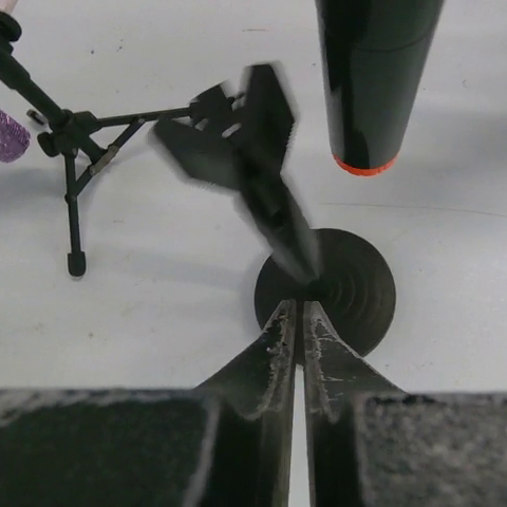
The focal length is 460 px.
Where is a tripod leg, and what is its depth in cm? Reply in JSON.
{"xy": [75, 258], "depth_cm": 39.5}
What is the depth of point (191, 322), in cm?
37.1
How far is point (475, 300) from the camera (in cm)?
34.2
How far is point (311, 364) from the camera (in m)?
0.09
